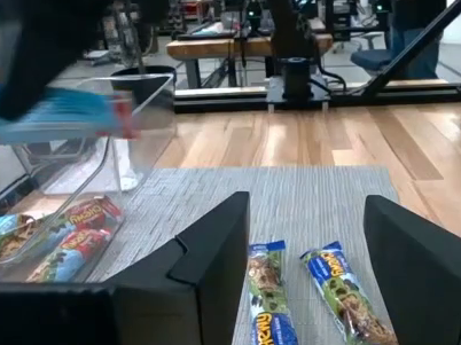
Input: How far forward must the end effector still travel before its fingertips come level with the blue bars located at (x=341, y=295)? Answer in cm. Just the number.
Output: 13.2
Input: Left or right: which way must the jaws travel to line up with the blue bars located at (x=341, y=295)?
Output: right
